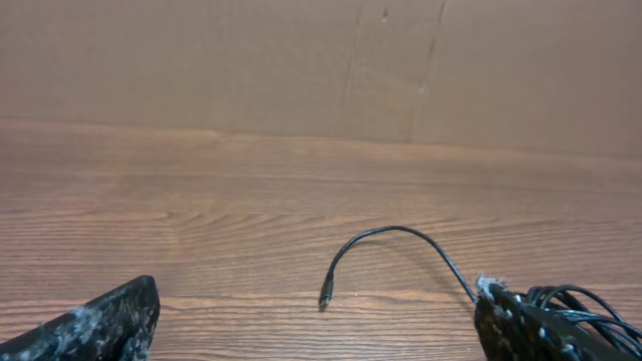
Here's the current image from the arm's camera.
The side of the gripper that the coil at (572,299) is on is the right.
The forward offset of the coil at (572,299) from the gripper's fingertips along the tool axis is 15 centimeters.
